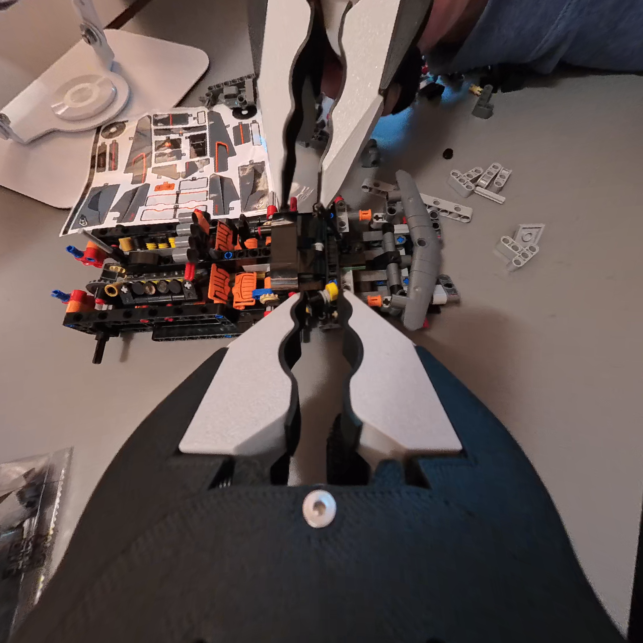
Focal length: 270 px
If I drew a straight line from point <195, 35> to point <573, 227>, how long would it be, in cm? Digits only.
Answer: 42.9
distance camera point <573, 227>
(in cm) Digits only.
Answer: 20.0
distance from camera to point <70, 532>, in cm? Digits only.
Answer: 15.3
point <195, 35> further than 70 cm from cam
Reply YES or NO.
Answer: NO
